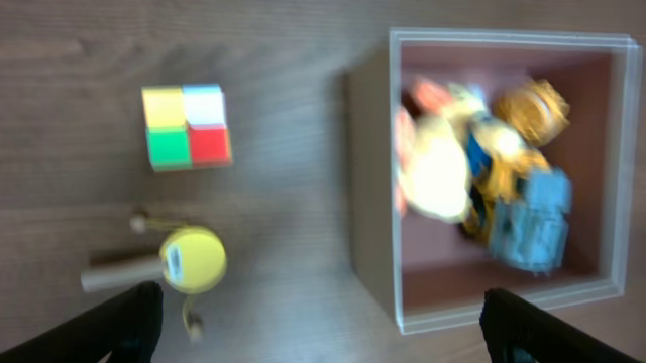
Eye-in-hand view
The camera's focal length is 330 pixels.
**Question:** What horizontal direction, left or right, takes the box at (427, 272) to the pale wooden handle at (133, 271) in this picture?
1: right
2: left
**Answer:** 2

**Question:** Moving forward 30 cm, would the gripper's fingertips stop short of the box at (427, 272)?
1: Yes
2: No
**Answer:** 2

